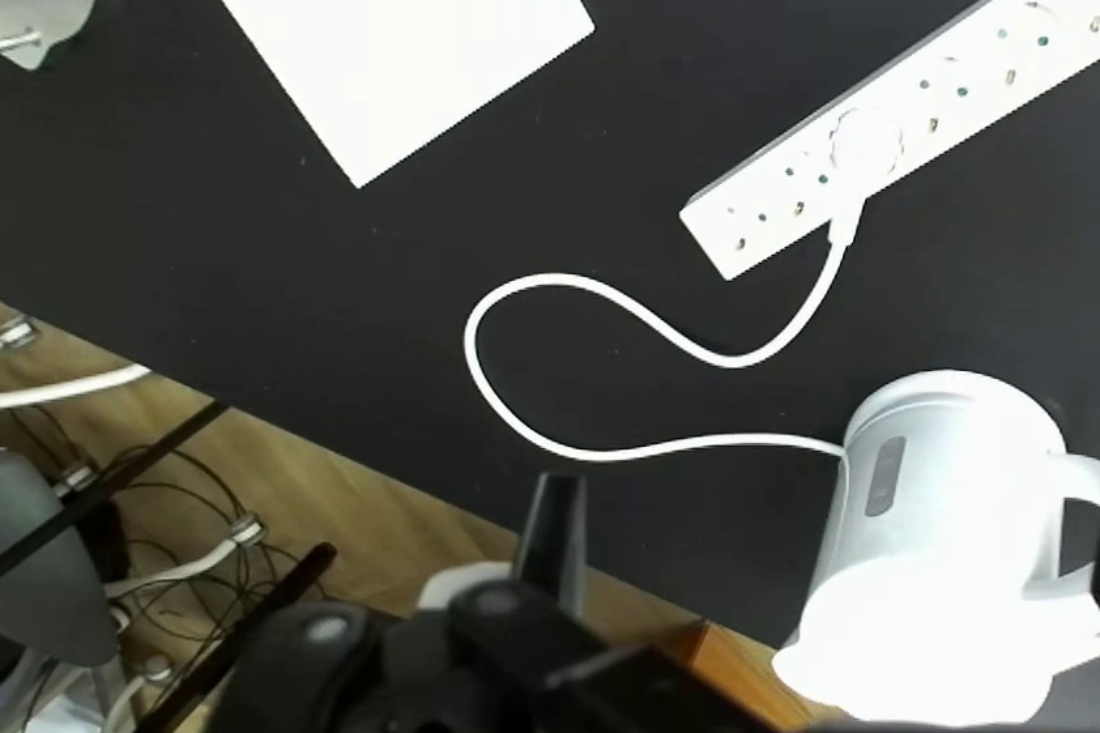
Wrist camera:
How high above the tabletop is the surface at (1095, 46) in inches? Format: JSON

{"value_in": 0.8}

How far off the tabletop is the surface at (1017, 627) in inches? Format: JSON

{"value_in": 7.2}

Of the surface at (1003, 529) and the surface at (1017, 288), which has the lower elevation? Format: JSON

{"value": "surface at (1017, 288)"}

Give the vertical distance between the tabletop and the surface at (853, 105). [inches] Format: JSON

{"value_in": 0.6}

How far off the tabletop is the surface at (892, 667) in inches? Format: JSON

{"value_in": 7.3}

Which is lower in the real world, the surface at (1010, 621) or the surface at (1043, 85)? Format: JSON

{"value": "surface at (1043, 85)"}

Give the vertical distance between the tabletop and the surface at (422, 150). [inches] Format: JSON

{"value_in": 0.0}

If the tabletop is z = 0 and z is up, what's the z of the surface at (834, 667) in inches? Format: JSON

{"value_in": 7.2}

